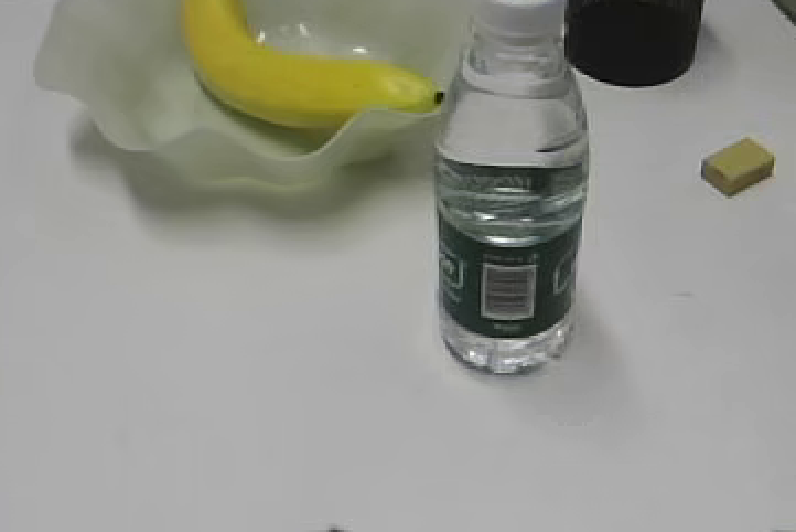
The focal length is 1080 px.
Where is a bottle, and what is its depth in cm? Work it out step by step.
Pixel: (514, 206)
Edge pixels: (435, 161), (587, 173)
Size in the image = sqrt((587 - 435)^2 + (173 - 161)^2) = 152 px
Real size ≈ 5.5 cm
Depth = focal length * real size / size in the image = 1080 * 5.5 / 152 = 39.1 cm
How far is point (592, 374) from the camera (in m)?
0.456
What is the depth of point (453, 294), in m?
0.424
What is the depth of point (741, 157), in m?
0.544
